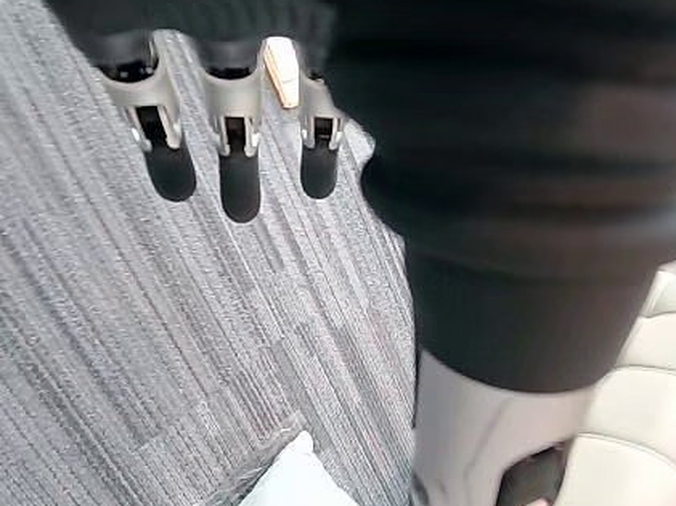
Prompt: please estimate depth for the spot at pixel [12, 111]
Use m. Return JSON.
Response: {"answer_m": 0.519}

Prompt: Which of the spot at pixel [477, 383] or the spot at pixel [639, 501] is the shorter distance from the camera? Return JSON.
Response: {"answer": "spot at pixel [477, 383]"}

Prompt: How far is the spot at pixel [562, 323] from where the picture was taken (m)? Return JSON.
Response: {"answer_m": 0.061}

Prompt: The spot at pixel [562, 190] — depth (m)? Return JSON.
Response: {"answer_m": 0.055}

Prompt: What is the distance between the camera and the spot at pixel [509, 400] (m)? Return JSON.
Response: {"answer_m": 0.068}

